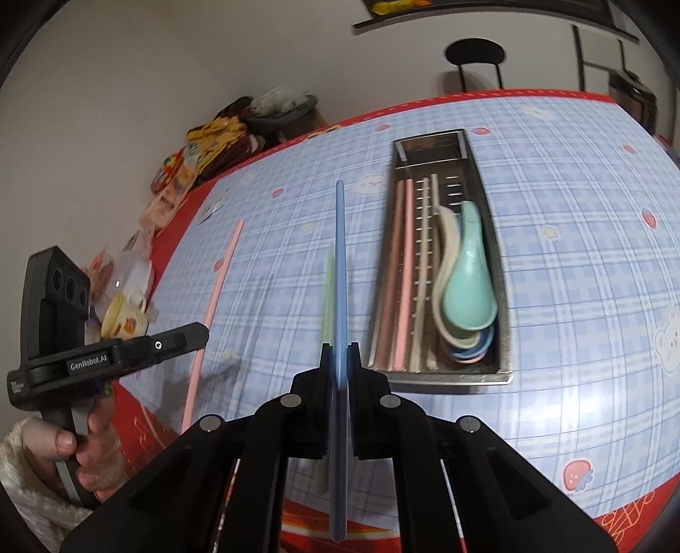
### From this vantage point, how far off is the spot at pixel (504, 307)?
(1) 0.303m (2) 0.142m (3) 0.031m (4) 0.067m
2

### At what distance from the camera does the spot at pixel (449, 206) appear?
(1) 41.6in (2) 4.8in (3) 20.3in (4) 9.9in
4

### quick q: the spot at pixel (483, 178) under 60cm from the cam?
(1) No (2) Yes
2

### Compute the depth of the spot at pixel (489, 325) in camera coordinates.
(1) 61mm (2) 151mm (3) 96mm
2

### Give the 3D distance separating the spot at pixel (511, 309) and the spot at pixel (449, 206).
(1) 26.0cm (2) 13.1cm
2

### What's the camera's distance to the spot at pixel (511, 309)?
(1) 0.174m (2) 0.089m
1

